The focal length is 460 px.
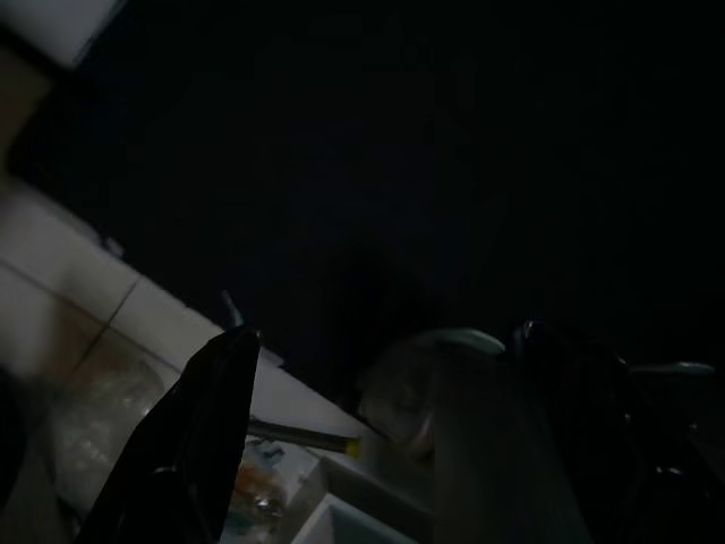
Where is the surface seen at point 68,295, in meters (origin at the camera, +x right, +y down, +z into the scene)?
(-0.455, 0.037, 0.702)

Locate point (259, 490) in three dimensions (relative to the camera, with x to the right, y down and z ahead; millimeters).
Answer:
(-182, 375, 786)

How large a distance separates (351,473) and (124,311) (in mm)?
468

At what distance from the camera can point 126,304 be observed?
2.341ft

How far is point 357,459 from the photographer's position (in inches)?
31.94

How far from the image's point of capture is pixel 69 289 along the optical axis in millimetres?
701

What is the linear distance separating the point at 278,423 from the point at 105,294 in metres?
0.340

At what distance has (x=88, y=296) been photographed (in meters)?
0.705

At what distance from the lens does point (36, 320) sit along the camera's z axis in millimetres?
701

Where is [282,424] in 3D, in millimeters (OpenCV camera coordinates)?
(-140, 256, 769)

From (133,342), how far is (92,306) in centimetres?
8.2

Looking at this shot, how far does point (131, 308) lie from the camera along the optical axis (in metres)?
0.715

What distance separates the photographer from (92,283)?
70.3 centimetres

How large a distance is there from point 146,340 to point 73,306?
12.0cm

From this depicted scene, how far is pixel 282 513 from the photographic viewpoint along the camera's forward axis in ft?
2.619

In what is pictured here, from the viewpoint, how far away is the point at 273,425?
2.521 feet
